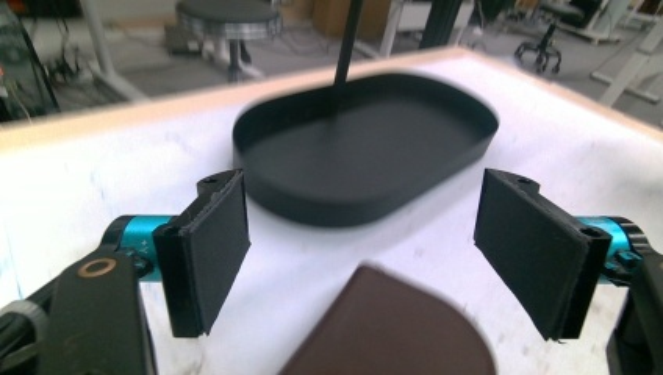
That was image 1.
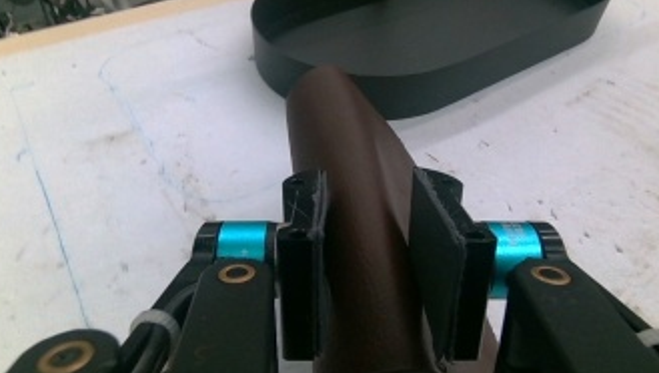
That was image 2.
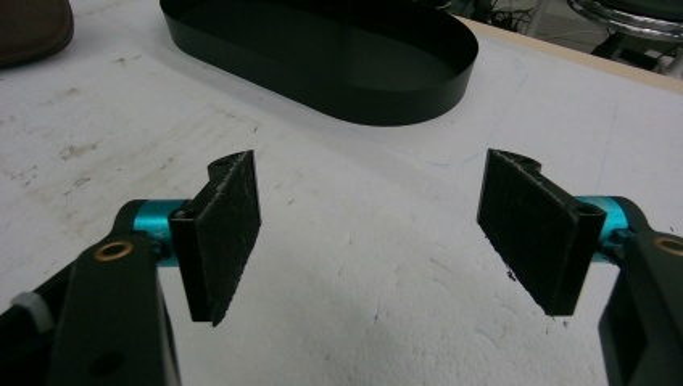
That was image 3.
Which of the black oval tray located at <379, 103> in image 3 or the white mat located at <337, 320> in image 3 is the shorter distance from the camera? The white mat.
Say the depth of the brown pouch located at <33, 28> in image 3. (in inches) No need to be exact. Estimated at 11 inches.
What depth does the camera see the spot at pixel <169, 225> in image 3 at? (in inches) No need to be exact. It's about 3 inches away.
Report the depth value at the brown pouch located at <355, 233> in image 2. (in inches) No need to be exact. Around 4 inches.
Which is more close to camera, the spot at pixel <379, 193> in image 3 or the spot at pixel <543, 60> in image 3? The spot at pixel <379, 193> in image 3 is closer.
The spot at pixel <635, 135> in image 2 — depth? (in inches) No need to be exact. 10 inches.
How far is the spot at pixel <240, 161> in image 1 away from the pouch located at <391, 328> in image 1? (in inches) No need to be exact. Looks like 6 inches.
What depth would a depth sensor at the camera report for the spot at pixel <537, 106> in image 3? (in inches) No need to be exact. Roughly 11 inches.
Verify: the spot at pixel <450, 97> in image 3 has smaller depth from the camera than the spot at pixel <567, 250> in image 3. no
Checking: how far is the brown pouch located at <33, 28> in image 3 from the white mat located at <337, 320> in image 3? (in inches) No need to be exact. I get 13 inches.
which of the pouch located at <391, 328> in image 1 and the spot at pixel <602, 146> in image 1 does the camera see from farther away The spot at pixel <602, 146> in image 1 is further away.
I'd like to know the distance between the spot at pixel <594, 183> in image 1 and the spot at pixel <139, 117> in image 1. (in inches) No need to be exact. I get 18 inches.
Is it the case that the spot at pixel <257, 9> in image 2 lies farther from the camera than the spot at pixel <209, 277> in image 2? yes
